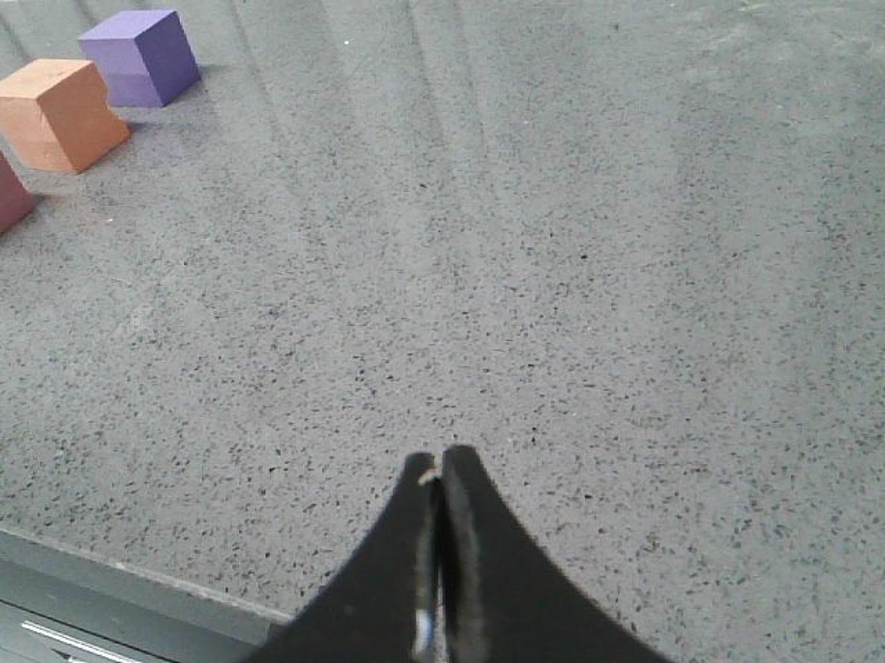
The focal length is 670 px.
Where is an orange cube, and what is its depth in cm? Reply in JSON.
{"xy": [60, 125], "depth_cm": 49.2}
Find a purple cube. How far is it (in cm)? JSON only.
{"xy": [140, 49], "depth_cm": 55.9}
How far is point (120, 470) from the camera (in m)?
0.290
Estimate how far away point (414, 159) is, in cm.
44.6
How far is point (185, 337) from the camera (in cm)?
34.8
